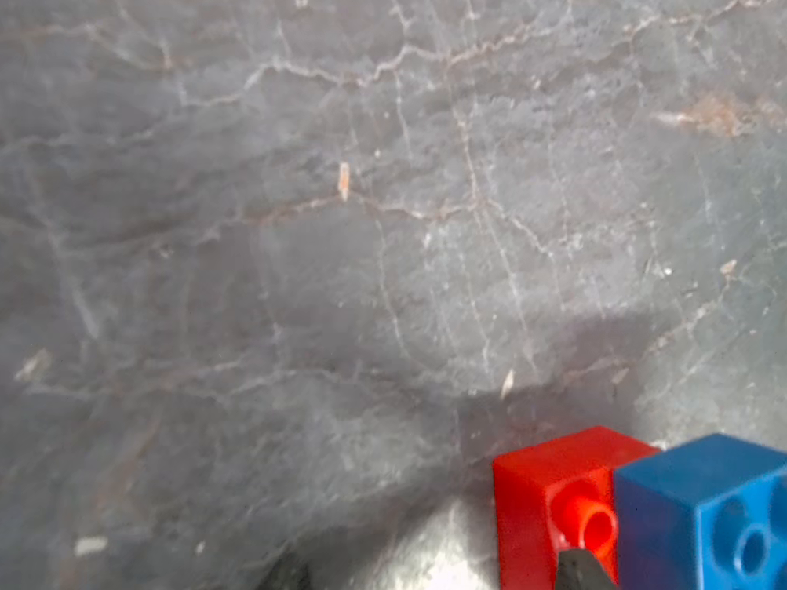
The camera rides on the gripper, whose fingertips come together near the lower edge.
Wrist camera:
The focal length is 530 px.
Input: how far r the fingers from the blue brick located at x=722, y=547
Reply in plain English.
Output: Looks like 5.2 cm.
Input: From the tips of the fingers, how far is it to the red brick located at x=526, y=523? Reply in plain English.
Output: Roughly 2.4 cm.
